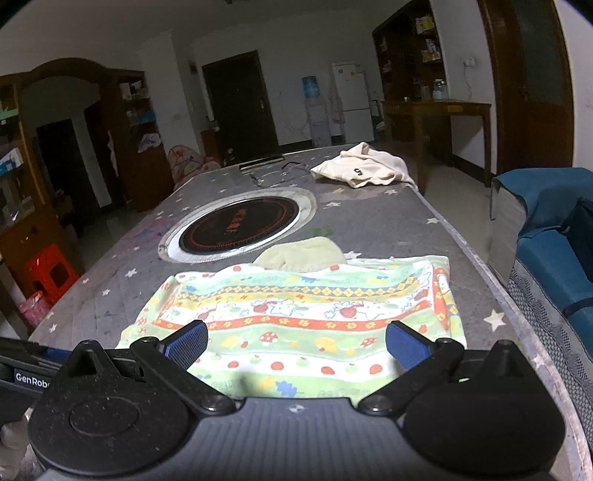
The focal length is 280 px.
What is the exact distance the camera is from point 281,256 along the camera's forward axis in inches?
12.69

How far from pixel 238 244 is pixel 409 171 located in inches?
106.63

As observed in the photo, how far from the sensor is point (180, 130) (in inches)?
145.02

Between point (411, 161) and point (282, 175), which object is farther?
point (411, 161)

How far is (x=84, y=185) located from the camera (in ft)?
11.869

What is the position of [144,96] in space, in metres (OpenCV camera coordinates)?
(-2.328, -2.467, 3.245)

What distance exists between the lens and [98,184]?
3.805m

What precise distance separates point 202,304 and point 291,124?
4784 mm

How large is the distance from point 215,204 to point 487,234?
1614 millimetres

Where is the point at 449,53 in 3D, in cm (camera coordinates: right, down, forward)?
(152.1, -199.9, 184.2)

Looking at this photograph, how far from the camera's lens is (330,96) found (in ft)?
13.507

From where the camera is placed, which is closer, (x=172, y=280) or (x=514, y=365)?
(x=514, y=365)

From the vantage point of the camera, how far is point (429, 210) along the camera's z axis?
39.5 centimetres

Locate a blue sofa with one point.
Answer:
(548, 239)

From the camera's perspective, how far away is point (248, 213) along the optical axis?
0.538m

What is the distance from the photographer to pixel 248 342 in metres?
0.208

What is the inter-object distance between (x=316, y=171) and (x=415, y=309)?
443mm

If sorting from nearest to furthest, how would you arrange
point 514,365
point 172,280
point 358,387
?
point 514,365 < point 358,387 < point 172,280
